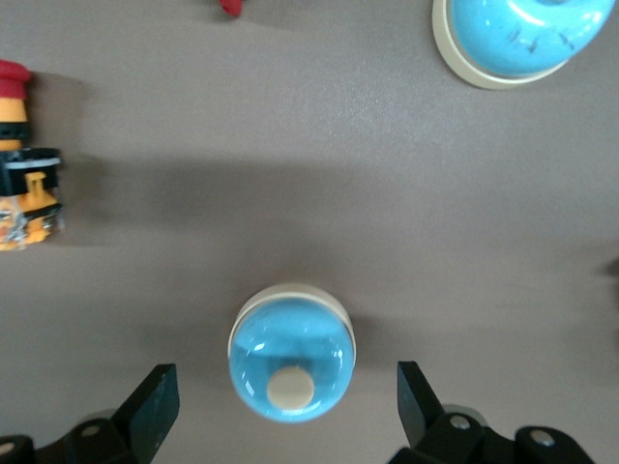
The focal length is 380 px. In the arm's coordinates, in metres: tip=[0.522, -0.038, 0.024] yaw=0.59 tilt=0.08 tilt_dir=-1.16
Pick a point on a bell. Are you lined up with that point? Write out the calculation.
Bell: pixel (291, 351)
Going straight down, the gripper lands at: (287, 369)
Error right in the image ≈ 0.002 m
Error up in the image ≈ 0.008 m
Image right, in the arm's axes = (cos(yaw), sin(yaw)) = (cos(0.59), sin(0.59)) = (0.831, 0.556)
Image up, in the arm's axes = (-sin(yaw), cos(yaw)) = (-0.556, 0.831)
Move = error right * image right + error up * image up = 0.002 * (0.831, 0.556) + 0.008 * (-0.556, 0.831) = (-0.003, 0.008) m
New position = tip + move = (0.522, -0.038) + (-0.003, 0.008) = (0.519, -0.030) m
Length of the move = sqrt((-0.003)^2 + 0.008^2) = 0.009 m
Lined up (within 0.02 m)? 0.009 < 0.02, so yes
